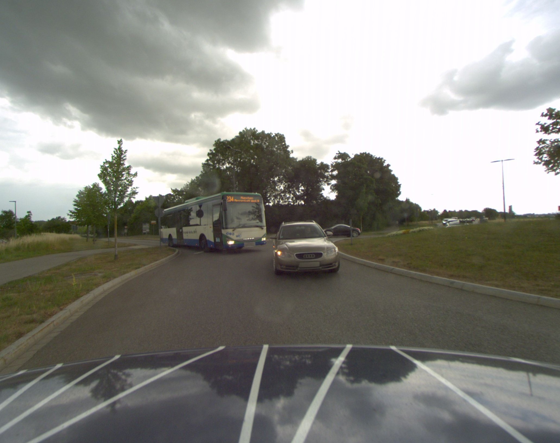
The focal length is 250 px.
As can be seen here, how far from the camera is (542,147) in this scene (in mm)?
12850

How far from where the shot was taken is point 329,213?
3668 cm

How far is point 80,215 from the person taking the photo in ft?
89.1

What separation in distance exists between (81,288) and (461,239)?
41.4 ft

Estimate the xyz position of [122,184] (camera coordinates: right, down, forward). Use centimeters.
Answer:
(-695, -160, 1046)

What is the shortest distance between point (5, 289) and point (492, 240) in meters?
14.9

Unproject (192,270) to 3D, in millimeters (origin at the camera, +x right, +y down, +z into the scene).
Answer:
(-3142, 1738, 8593)

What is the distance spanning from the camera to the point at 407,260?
8.41 meters

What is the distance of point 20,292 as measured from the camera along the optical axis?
5.88m

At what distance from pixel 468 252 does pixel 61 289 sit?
11.7 m

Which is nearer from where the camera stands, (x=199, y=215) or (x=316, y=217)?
(x=199, y=215)

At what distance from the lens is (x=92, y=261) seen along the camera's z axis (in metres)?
11.5

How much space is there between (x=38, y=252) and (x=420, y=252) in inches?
858

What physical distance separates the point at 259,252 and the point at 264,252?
431 mm

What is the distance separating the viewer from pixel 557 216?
12.0m

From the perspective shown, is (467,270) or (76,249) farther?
(76,249)

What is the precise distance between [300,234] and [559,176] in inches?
467

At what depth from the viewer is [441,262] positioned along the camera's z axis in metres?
7.44

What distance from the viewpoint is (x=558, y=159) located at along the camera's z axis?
11.8 meters

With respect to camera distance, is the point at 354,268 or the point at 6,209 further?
the point at 6,209

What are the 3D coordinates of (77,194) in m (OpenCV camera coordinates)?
(-24.02, -3.18, 27.84)

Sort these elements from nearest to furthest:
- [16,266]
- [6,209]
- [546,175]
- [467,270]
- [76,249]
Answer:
[467,270], [16,266], [546,175], [76,249], [6,209]

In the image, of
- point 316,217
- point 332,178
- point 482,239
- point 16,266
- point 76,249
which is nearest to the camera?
point 482,239
